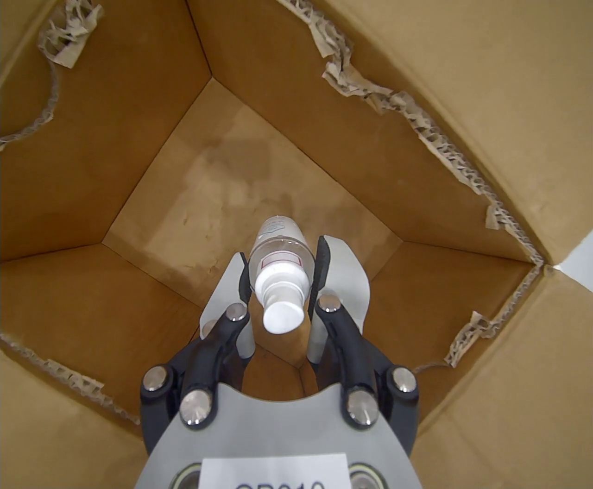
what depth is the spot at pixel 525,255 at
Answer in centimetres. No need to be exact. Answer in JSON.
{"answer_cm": 14}
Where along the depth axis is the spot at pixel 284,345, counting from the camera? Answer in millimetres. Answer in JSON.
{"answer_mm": 290}
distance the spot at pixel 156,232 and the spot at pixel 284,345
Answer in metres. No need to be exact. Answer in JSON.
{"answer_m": 0.21}
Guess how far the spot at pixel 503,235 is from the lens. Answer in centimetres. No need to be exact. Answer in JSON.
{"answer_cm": 14}
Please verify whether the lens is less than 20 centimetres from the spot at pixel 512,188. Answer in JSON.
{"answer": true}
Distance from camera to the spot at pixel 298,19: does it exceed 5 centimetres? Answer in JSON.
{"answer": true}
